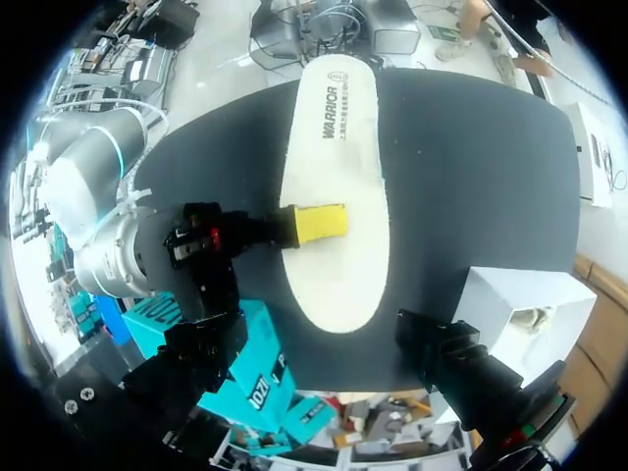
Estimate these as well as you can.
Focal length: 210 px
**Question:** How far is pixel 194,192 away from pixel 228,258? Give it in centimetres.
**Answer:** about 29.9 cm

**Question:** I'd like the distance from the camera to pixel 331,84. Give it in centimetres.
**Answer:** about 13.8 cm

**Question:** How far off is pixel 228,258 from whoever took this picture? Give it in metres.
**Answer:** about 0.147 m

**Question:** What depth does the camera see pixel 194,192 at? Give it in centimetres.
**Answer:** about 35.5 cm

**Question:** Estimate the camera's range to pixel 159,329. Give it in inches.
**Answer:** about 11.3 in

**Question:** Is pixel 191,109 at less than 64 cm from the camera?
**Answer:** no

